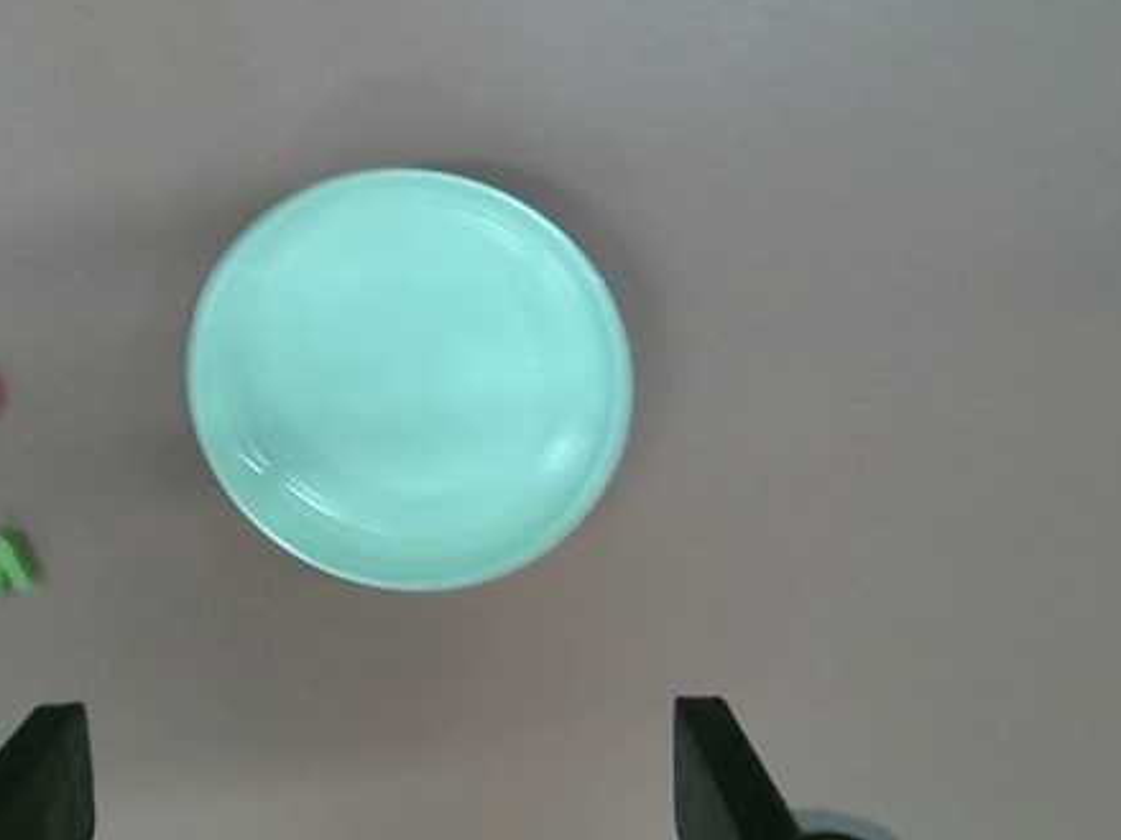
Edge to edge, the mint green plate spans 198 mm.
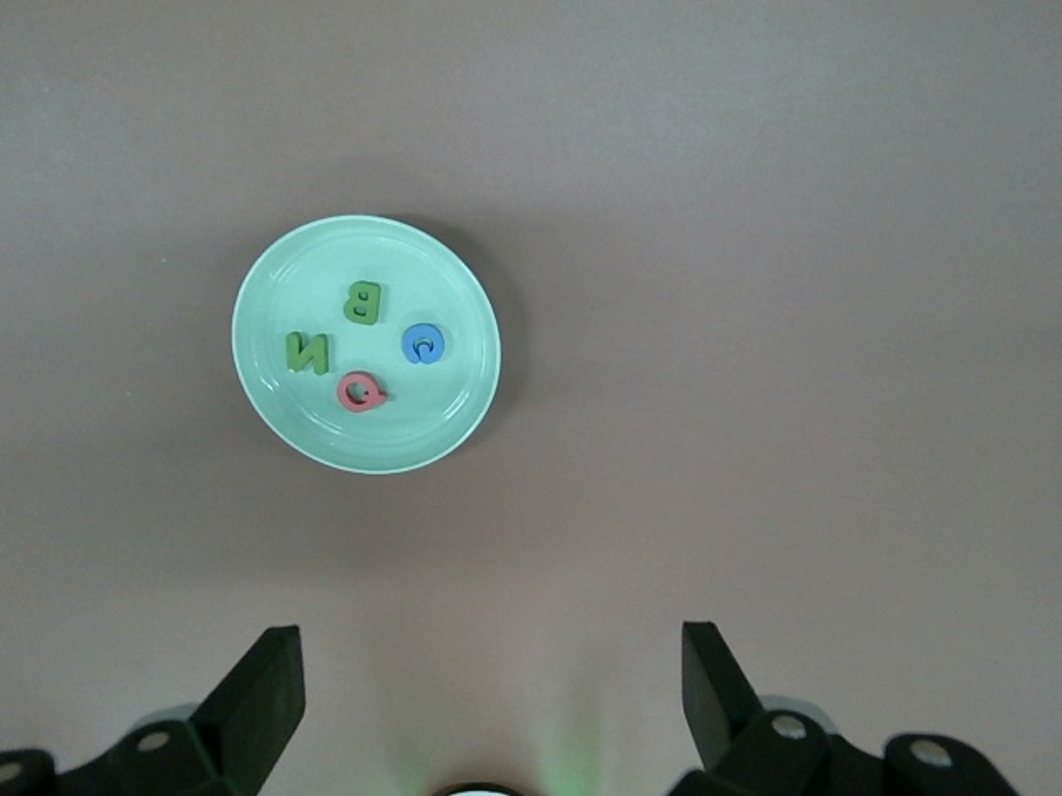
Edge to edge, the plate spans 197 mm.
